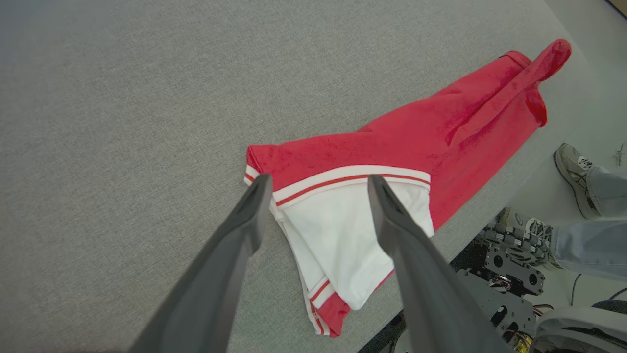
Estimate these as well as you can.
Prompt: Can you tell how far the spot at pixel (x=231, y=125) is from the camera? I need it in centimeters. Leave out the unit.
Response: 23.8

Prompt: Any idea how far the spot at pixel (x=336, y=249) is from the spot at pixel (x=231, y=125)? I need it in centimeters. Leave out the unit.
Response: 15.9

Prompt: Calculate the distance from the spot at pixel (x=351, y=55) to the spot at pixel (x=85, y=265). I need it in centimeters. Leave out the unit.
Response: 33.7

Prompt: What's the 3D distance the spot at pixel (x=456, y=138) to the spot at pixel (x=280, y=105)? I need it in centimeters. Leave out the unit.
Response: 20.7

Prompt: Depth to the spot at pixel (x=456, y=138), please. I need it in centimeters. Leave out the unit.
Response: 27.8

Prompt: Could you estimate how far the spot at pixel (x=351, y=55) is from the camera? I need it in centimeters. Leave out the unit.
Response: 28.9

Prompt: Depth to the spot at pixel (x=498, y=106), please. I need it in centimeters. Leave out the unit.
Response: 29.5

